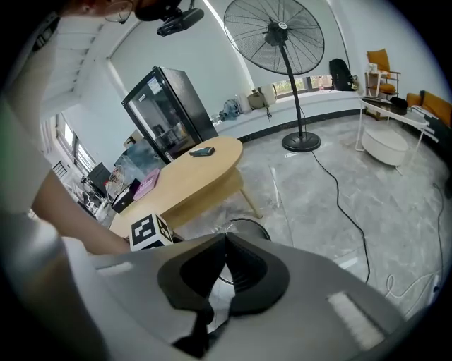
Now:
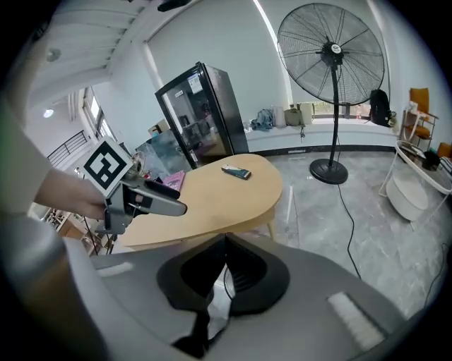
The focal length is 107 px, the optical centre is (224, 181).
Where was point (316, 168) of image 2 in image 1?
[288, 142]
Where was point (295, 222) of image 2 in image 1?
[277, 193]
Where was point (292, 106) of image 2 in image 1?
[253, 91]
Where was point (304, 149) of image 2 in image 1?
[274, 128]
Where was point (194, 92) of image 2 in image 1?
[155, 92]
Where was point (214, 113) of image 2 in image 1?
[177, 110]
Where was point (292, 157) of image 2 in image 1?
[264, 139]
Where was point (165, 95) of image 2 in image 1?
[131, 102]
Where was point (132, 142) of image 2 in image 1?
[110, 160]
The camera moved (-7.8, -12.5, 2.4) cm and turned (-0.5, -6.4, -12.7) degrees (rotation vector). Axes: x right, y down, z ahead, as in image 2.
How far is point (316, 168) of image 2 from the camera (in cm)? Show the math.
Match in image 1: (288, 142)
Lens distortion: too large to triangulate
Depth by eye ≈ 90.0 cm
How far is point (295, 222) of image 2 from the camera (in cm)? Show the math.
Match in image 1: (277, 193)
Lens distortion: too large to triangulate
Depth by eye ≈ 64.6 cm
